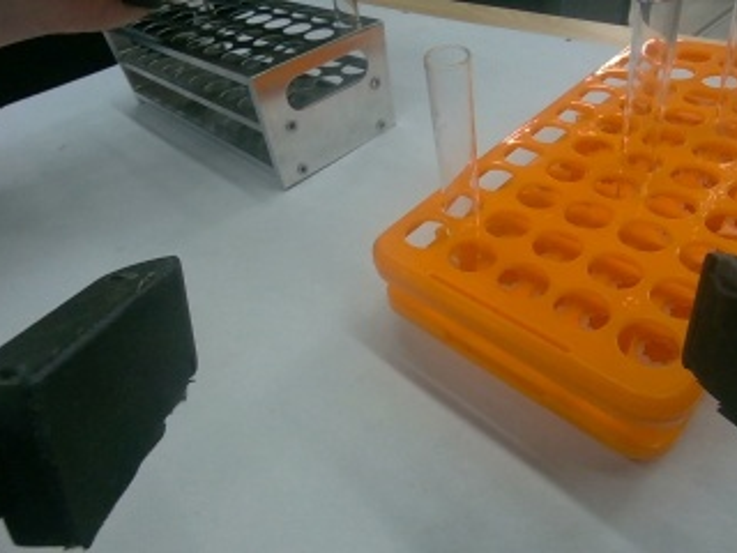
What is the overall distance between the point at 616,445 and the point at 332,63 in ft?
0.905

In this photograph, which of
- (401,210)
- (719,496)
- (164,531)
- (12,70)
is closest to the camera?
(719,496)

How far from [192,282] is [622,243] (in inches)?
8.44

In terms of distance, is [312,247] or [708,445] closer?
[708,445]

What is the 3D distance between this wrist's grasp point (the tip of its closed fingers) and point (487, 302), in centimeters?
6.1

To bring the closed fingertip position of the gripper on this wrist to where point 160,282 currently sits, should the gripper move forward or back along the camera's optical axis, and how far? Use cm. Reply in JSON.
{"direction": "back", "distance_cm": 3.2}

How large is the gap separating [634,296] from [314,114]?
0.225 meters

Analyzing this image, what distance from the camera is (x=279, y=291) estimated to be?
0.857 feet

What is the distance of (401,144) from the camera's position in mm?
347

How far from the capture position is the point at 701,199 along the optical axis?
0.605 feet

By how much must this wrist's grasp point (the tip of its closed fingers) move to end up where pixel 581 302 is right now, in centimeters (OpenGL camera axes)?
(5.5, -0.2, -5.2)

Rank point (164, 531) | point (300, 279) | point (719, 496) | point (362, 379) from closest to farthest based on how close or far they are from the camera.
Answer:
point (719, 496) → point (164, 531) → point (362, 379) → point (300, 279)

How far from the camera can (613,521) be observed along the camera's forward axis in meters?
0.155

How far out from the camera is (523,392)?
0.180 m

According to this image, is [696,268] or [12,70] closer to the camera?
[696,268]

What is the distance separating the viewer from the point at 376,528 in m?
0.168

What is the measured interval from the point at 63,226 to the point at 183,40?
0.148m

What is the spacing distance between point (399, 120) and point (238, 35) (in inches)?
4.83

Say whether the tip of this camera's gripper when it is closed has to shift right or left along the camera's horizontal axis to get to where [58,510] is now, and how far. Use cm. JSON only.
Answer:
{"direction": "left", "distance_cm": 5.3}

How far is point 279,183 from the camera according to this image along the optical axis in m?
0.327

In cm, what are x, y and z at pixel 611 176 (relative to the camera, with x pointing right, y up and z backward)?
(10.3, 4.3, -20.5)

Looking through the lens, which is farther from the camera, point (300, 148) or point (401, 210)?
point (300, 148)

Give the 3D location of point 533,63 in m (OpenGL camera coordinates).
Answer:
(0.137, 0.177, -0.405)

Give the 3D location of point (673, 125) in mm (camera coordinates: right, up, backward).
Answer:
(142, 70, -222)

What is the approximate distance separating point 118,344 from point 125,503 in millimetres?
155

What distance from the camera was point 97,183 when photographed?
0.377 meters

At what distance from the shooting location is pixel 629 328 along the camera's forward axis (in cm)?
15.1
